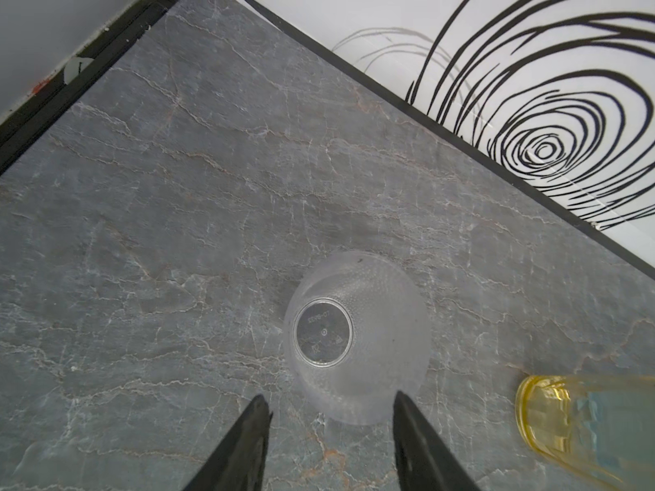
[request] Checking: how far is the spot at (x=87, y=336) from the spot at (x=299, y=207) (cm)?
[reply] 15.6 cm.
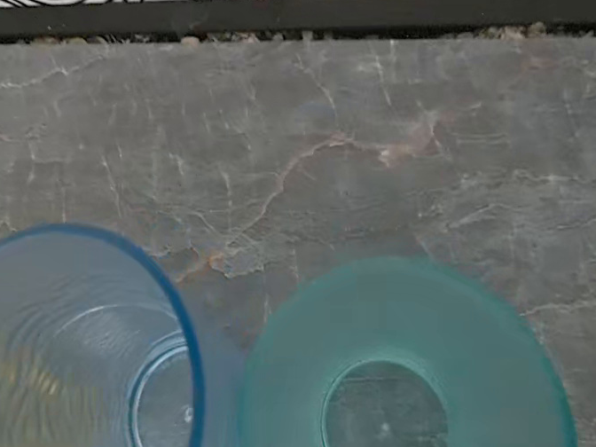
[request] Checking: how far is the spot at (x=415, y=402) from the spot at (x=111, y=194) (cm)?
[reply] 17.4 cm.
